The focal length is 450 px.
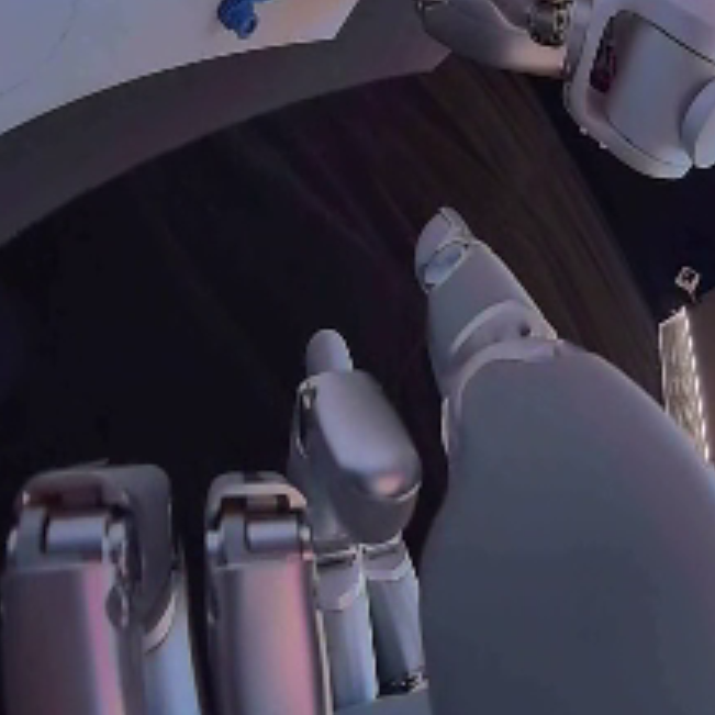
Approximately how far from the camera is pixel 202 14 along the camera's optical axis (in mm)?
248

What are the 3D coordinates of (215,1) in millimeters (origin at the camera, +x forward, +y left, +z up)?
(247, 94, 178)

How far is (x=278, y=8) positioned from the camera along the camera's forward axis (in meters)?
0.300

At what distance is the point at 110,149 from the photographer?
0.930 ft

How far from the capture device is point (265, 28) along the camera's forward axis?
12.14 inches

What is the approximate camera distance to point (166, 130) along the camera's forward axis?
323mm

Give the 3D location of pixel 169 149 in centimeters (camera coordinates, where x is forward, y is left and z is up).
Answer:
(34.2, 15.5, 13.6)

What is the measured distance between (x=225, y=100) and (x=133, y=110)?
0.336 ft

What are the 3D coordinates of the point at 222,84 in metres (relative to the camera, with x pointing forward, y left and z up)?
(0.336, 0.113, 0.176)

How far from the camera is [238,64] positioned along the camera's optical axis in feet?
1.089

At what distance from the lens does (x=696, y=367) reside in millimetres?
1843

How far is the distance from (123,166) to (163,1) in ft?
0.407

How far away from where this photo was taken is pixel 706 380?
5.676 ft

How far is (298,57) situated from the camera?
394 mm
